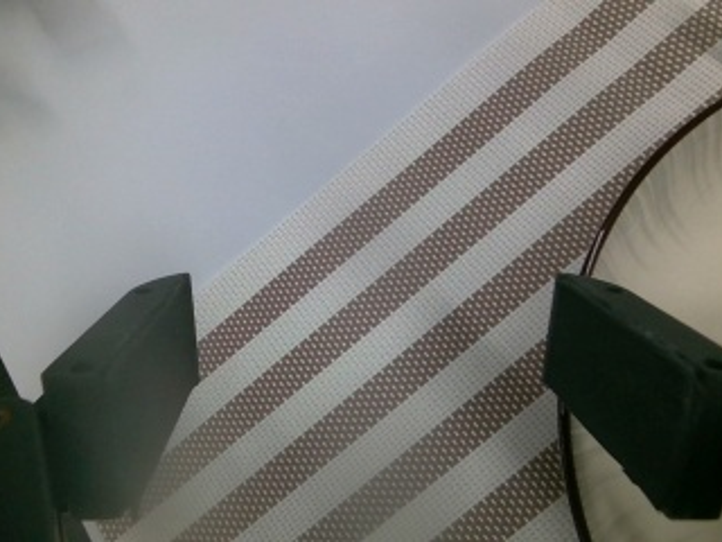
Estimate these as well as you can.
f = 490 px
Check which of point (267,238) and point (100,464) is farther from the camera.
Point (267,238) is farther.
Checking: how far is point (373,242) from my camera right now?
It's 16.1cm away.
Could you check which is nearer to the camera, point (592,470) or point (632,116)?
It's point (592,470).
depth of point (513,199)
Maybe 15.7cm.
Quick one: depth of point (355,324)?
Its depth is about 15.6cm.
